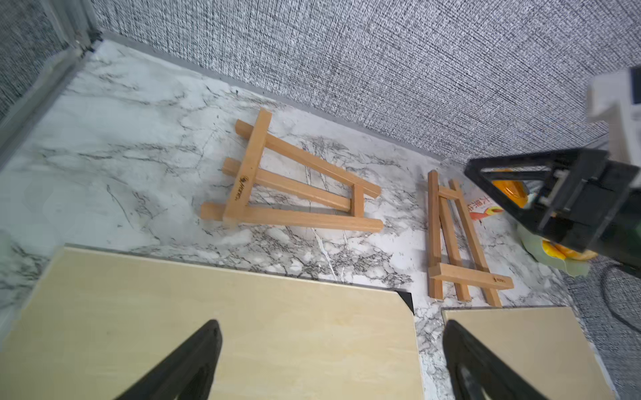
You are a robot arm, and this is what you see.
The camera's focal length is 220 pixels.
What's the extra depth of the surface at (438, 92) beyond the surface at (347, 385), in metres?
Roughly 0.231 m
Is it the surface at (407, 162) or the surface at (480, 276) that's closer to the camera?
The surface at (480, 276)
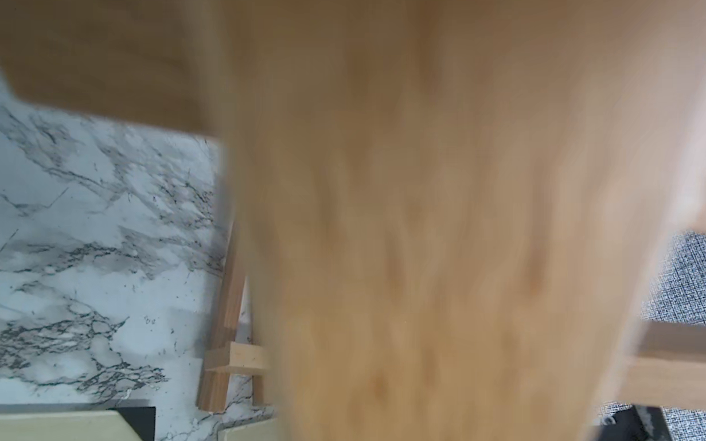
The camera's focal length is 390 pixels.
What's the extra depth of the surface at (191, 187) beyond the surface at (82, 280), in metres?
Roughly 0.131 m
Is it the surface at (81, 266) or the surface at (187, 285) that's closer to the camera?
The surface at (81, 266)
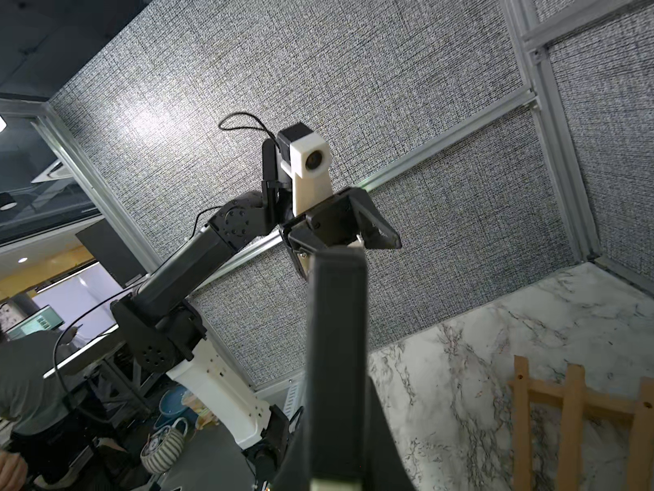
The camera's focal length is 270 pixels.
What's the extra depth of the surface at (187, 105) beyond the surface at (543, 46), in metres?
Roughly 0.162 m
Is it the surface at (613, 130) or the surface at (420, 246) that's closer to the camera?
The surface at (613, 130)
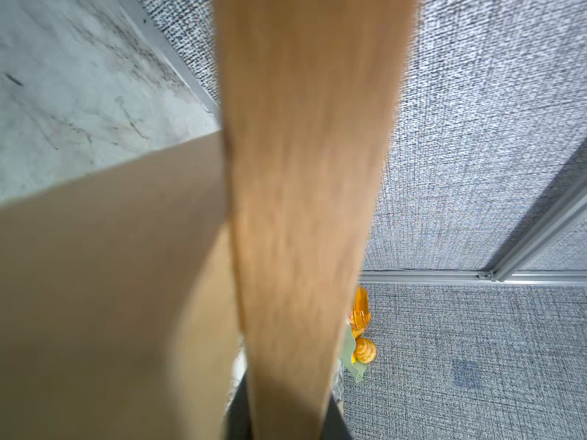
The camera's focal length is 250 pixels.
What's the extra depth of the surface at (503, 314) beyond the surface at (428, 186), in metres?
Roughly 0.298 m
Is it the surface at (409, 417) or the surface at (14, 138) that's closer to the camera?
The surface at (14, 138)
